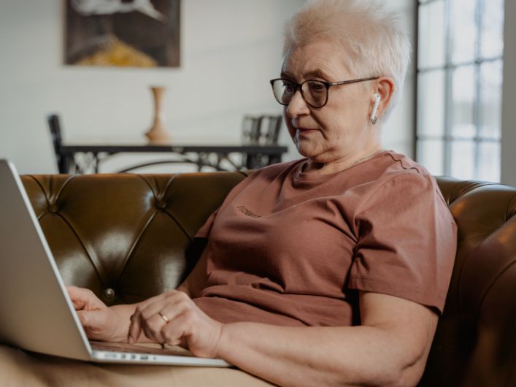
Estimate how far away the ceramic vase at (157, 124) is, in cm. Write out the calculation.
Edges: (157, 85), (157, 144)
True size ≈ 37.6 cm
Apparent size = 144 − 85 = 59 px
Focal length ≈ 770 px
Distance = focal length × true size / apparent size = 770 × 37.6 / 59 = 490.7 cm
